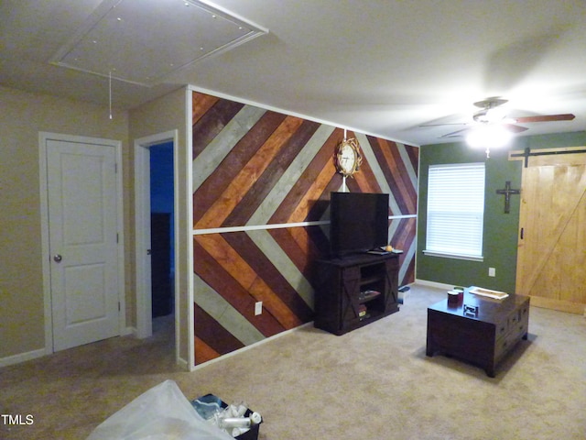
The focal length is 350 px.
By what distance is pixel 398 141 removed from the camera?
5379 mm

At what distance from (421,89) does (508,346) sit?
2418 millimetres

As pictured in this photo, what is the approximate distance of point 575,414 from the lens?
7.82 ft

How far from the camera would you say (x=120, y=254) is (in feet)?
12.0

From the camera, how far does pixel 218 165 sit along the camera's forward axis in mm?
3057

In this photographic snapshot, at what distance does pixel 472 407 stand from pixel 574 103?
285cm

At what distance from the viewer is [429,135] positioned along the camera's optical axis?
193 inches

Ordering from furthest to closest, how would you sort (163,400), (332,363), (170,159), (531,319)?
1. (170,159)
2. (531,319)
3. (332,363)
4. (163,400)

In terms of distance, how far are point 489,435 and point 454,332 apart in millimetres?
1008

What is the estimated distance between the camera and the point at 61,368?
293 cm

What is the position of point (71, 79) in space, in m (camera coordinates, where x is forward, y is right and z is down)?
(2.67, -1.70, -1.08)

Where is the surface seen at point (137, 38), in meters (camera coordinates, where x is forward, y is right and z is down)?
(1.90, -0.85, -1.00)

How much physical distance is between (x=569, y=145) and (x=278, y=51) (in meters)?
4.43

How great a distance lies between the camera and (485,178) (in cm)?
520

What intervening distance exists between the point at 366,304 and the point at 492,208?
2482 mm

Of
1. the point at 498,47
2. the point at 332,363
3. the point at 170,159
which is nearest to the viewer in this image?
the point at 498,47

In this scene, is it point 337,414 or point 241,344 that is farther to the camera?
point 241,344

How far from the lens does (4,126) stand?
2.90 metres

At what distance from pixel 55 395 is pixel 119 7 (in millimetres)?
2624

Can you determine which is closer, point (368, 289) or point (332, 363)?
point (332, 363)

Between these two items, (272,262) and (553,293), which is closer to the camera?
(272,262)

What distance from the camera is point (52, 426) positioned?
7.23 feet

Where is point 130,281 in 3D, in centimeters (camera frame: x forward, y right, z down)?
(371, -174, 66)
